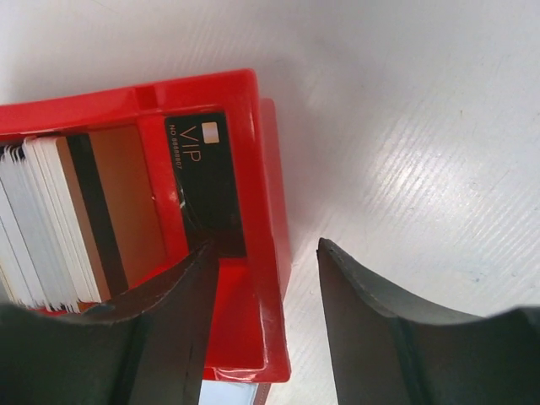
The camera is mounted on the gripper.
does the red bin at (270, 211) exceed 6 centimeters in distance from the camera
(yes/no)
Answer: yes
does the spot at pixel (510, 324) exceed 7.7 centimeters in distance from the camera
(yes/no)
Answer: no
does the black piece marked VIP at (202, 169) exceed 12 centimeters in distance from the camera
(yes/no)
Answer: yes
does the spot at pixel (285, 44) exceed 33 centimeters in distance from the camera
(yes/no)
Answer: no
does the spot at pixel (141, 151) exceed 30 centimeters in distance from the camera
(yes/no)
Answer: no
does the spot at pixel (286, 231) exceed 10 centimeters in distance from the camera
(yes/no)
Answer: yes
